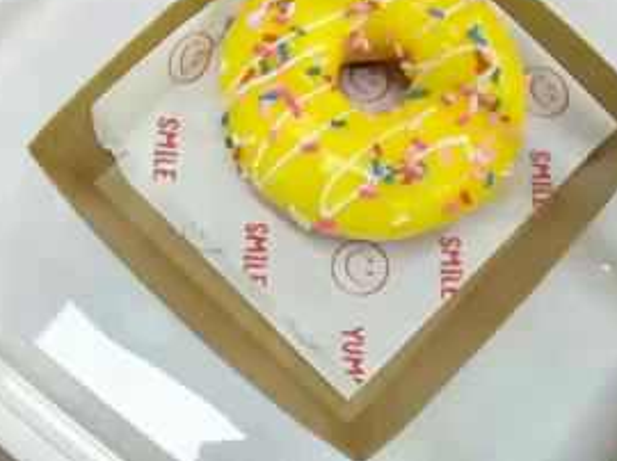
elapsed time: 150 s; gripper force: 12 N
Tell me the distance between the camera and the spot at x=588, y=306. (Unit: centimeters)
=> 25.1
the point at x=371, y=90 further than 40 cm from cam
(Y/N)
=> N
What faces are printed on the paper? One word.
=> Smileys
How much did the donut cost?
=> I can't tell the donut's price from the photo.
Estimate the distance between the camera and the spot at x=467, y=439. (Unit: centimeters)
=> 23.9
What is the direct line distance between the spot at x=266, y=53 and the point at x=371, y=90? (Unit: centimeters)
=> 3.8
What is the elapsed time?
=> 150 s
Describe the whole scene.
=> A donut with yellow icing, white drizzle and colorful sprinkles sits on printed white paper in a brown cardboard tray. The tray rests on a shiny white surface with bright reflections.
